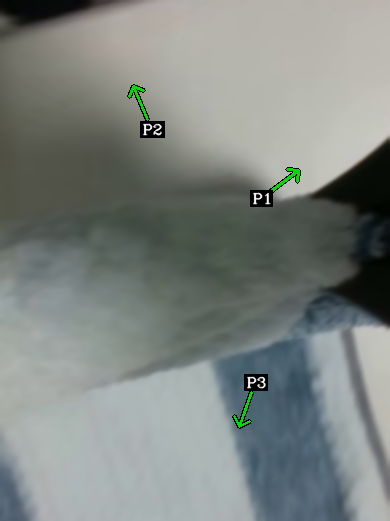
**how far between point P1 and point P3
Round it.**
0.11 m

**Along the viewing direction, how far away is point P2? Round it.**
0.25 m

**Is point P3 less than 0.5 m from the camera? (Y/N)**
Y

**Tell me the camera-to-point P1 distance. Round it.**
0.26 m

